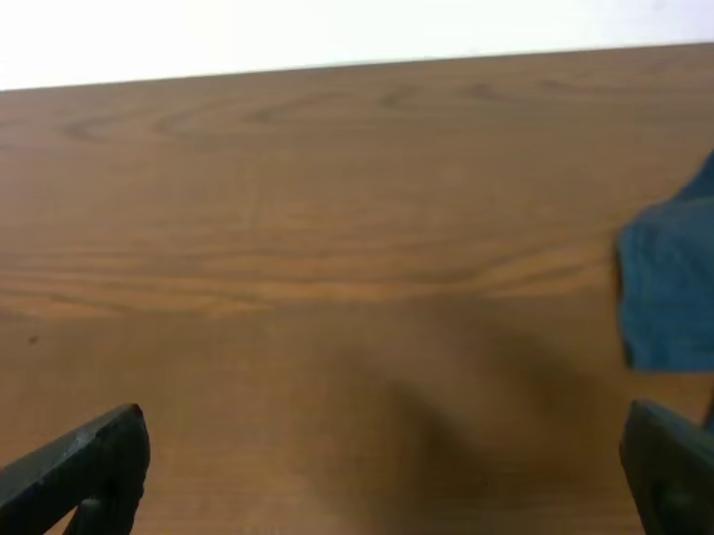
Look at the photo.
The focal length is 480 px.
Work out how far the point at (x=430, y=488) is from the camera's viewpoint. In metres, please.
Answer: 0.238 metres
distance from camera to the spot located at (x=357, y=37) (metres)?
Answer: 0.525 metres
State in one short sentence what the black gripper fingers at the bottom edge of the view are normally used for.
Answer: They are used to grasp and hold objects.
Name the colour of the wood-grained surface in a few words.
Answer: Medium warm brown
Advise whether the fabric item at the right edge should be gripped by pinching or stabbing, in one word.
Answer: Pinching
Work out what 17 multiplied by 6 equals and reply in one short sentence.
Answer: 17 multiplied by 6 equals 102.
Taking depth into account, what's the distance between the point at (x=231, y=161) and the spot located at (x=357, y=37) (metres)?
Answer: 0.209 metres
